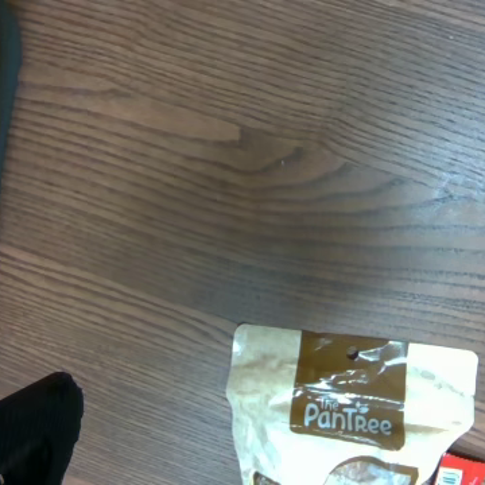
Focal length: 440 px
<question>Estimate how far the Pantree pouch sits to the left or right of the gripper tips.</question>
<answer>right 3.0 cm</answer>
<question>How far does the hand have to reach forward to get level with the Pantree pouch?</question>
<answer>12.9 cm</answer>
<question>Which one, up or down in the camera frame, makes the tool point straight at the Pantree pouch?</question>
<answer>down</answer>
